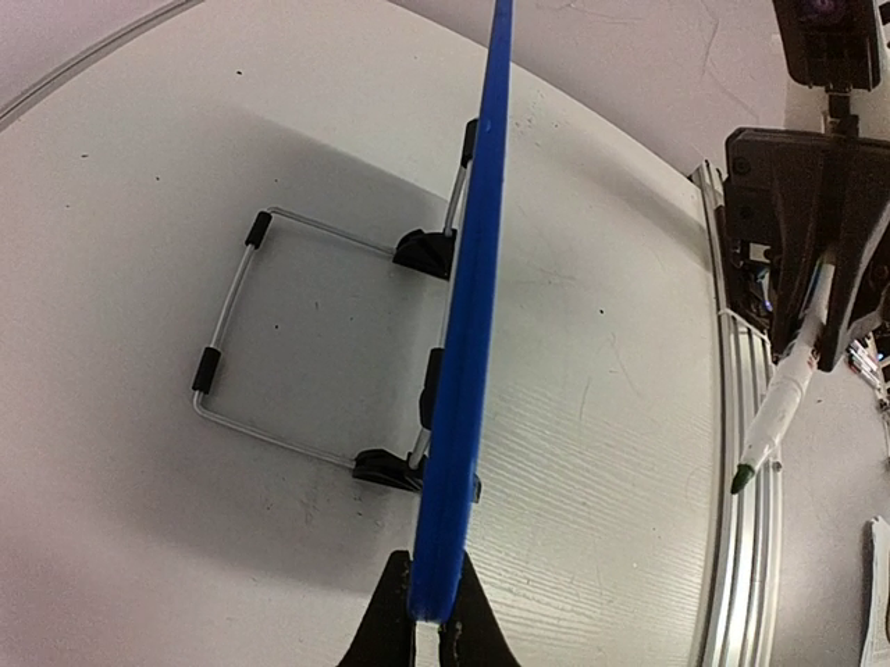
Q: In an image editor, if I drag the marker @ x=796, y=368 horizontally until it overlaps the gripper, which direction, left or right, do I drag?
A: left
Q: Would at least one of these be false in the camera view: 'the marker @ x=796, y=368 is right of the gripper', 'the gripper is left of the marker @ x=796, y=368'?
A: no
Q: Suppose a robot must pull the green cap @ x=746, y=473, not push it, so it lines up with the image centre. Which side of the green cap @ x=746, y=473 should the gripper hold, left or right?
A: left
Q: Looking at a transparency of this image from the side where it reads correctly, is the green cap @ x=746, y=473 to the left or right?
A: right
